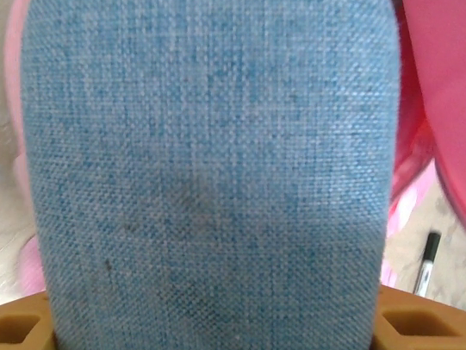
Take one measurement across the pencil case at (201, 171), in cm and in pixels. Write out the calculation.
Actual size ≈ 6.6 cm
Opposite edges: (29, 171), (392, 171)
Size in the image = 392 − 29 = 363 px
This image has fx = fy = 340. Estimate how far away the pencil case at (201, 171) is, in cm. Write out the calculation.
Depth = focal length × actual size ÷ size in the image = 340 × 6.6 ÷ 363 = 6.2 cm
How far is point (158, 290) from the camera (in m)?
0.06
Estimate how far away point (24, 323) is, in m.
0.07
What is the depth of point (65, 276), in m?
0.06
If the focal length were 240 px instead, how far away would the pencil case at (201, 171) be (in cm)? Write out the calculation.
Depth = focal length × actual size ÷ size in the image = 240 × 6.6 ÷ 363 = 4.4 cm
